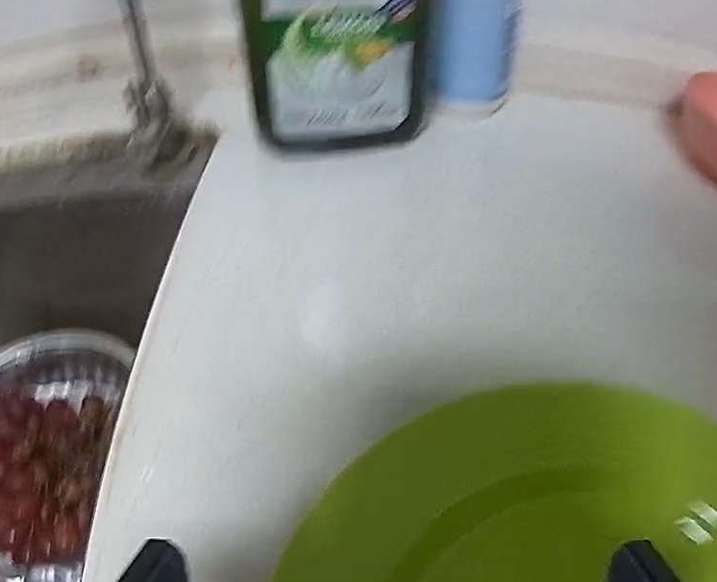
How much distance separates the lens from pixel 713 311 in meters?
0.268

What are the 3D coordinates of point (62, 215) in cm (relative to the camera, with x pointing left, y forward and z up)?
(20.9, 38.2, 6.0)

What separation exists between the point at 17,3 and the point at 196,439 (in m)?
0.392

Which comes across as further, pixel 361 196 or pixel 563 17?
pixel 563 17

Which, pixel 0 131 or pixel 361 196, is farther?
pixel 0 131

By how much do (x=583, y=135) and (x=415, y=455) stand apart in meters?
0.283

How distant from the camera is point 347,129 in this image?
1.114ft

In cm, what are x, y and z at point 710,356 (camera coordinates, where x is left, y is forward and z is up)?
(-16.9, 24.7, -2.6)

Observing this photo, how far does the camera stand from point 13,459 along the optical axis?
0.354 meters

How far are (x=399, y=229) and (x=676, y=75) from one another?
0.919ft

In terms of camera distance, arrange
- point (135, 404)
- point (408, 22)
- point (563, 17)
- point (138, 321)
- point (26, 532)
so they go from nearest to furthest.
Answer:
point (135, 404) → point (408, 22) → point (26, 532) → point (563, 17) → point (138, 321)

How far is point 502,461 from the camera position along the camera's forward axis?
0.634ft

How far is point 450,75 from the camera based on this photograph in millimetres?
365

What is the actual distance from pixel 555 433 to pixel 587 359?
61 mm

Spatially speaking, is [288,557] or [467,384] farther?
[467,384]

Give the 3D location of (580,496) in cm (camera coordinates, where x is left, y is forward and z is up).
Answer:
(-8.0, 19.3, -7.2)

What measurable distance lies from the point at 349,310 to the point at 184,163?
183 mm

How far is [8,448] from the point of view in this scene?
0.360 meters

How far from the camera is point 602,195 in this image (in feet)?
1.088

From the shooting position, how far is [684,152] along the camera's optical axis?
14.79 inches

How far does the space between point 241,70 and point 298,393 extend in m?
0.284

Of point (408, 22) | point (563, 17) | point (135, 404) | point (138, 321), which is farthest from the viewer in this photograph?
point (138, 321)

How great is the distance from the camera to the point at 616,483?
19.1 cm
